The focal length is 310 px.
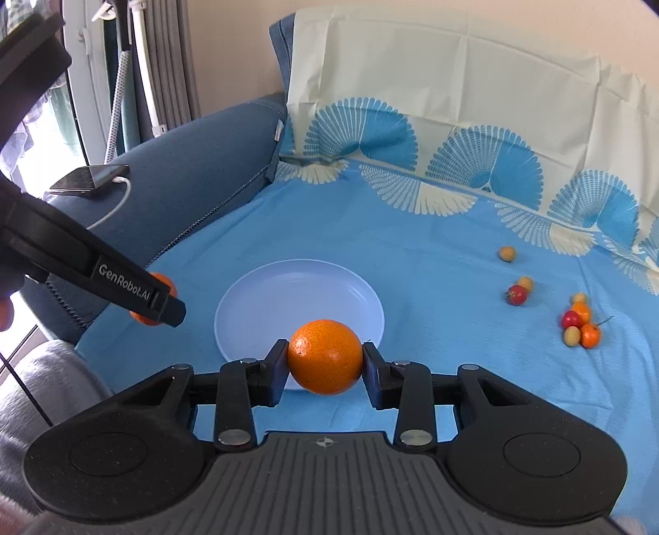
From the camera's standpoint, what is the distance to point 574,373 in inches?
11.40

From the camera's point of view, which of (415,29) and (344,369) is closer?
(344,369)

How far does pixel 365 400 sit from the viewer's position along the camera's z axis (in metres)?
0.296

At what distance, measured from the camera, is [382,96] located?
56.8 cm

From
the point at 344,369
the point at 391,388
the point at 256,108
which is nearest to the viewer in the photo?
the point at 391,388

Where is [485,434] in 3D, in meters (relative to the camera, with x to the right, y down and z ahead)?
(0.035, 0.034, 0.054)

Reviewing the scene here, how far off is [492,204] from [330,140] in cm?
37.9

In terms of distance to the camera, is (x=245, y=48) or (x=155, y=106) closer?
(x=155, y=106)

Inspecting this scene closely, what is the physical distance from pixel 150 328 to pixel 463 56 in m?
0.731

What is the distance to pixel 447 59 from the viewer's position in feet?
1.591

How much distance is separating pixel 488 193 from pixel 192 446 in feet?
2.280

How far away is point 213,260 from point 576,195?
74.5 cm

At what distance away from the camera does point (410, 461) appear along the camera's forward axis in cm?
5.0

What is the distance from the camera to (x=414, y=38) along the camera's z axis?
484 mm

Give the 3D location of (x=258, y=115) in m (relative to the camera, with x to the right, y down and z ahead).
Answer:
(-0.155, -0.367, 0.623)

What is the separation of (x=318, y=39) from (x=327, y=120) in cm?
20.8

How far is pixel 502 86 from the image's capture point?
1.539 ft

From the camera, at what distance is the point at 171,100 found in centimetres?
81.8

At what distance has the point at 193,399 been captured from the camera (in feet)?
0.276

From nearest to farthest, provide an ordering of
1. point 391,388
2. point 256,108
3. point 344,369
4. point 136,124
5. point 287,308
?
point 391,388 < point 344,369 < point 287,308 < point 256,108 < point 136,124

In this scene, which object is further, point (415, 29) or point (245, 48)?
point (245, 48)

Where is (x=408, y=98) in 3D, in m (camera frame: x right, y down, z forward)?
(0.172, -0.370, 0.553)

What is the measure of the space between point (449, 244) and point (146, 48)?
908mm
